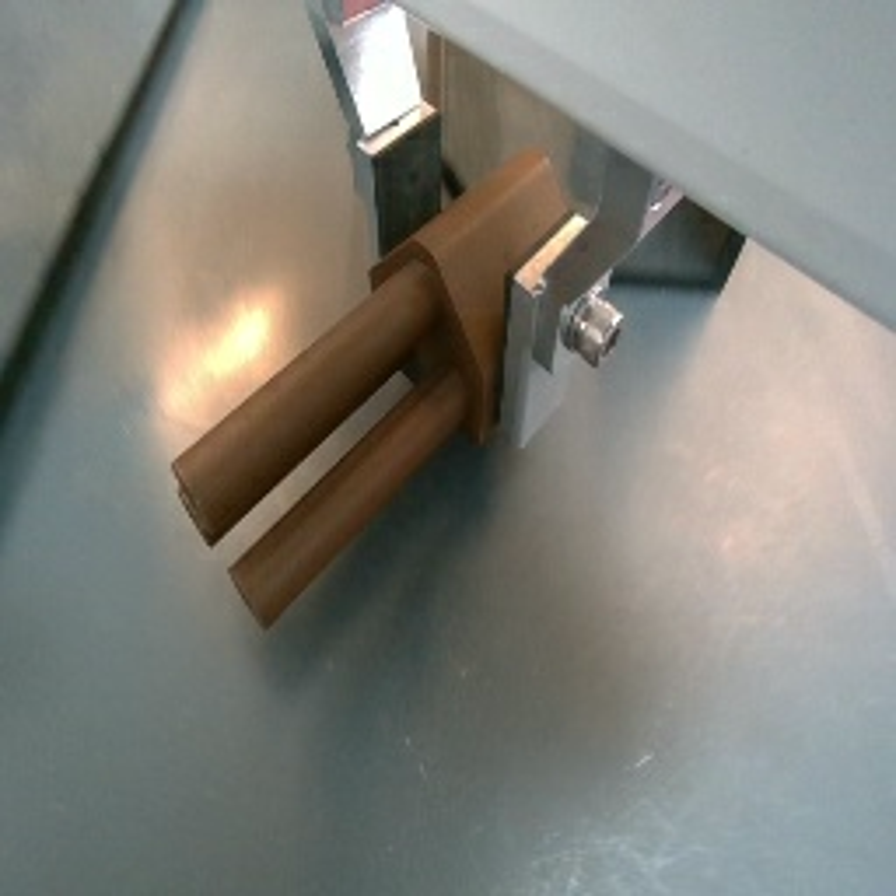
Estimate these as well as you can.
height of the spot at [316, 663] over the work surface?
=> Its height is 0.000 meters.
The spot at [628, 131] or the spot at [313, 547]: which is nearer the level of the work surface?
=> It's the spot at [313, 547].
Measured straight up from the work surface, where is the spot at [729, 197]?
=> It's 0.091 meters up.
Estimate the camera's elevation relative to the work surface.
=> The camera is at 0.130 meters.
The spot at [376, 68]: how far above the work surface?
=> Its height is 0.060 meters.
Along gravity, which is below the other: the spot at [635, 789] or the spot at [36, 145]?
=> The spot at [635, 789] is lower.
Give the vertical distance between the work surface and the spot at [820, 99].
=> It's 0.101 meters up.
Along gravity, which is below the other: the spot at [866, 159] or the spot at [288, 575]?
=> The spot at [288, 575] is lower.
